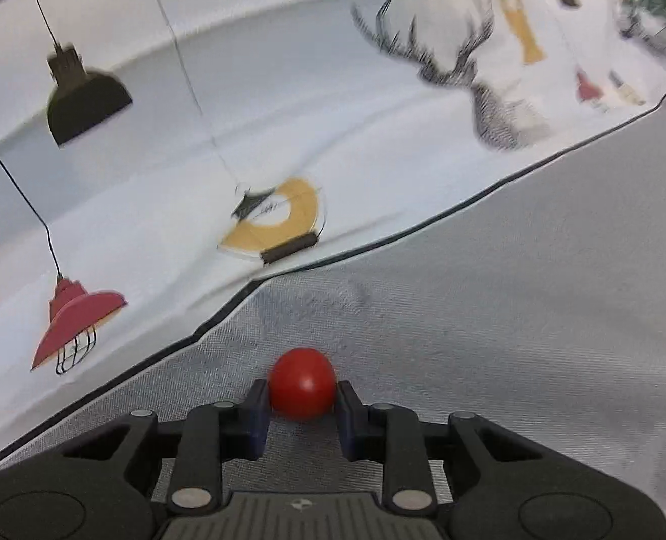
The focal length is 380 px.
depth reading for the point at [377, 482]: 5.4 inches
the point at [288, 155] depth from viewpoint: 9.4 inches
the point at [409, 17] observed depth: 10.1 inches
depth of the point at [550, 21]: 13.5 inches
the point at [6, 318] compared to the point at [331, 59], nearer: the point at [6, 318]
